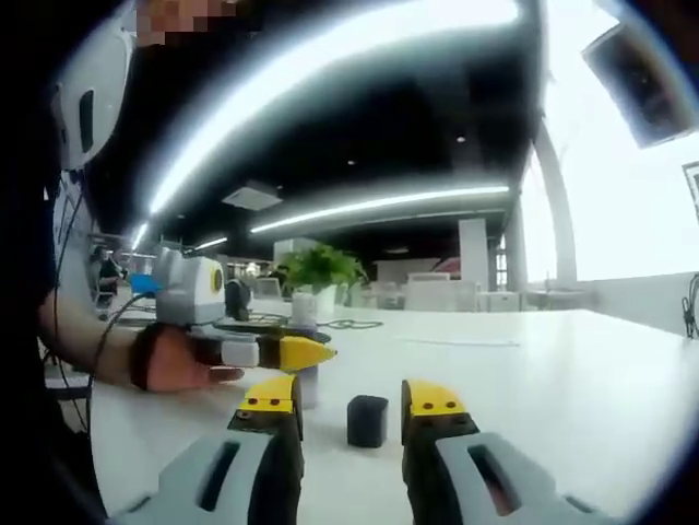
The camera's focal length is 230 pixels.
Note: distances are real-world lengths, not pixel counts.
### Straight-line distance, point <536, 136> to point <510, 98>?
2.3 ft

### At what distance from the camera does point <536, 136> appear?
6.1 ft

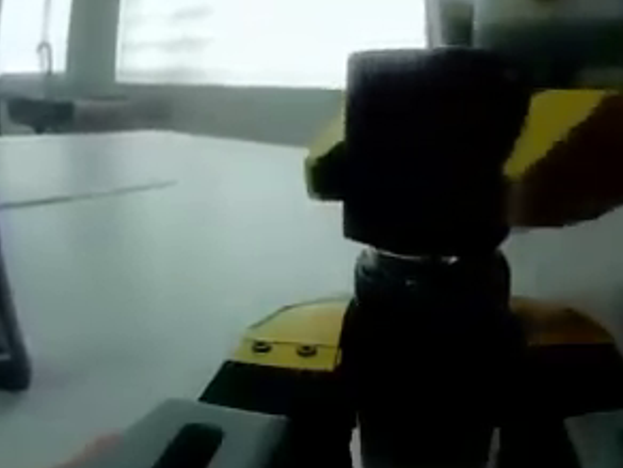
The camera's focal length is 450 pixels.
### Straight-line distance, point <438, 26> to point <103, 84>?
6.5 ft

### At what distance from the camera does point <103, 84> appear?
7.3 ft

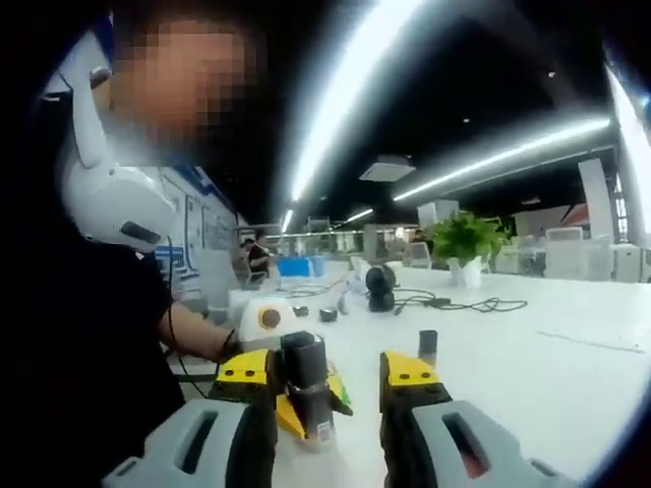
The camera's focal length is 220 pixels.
### Straight-line distance, point <206, 200> to point <214, 239>?
2.4 ft

### At what distance from the camera does point <184, 231> appear?
7.3 ft

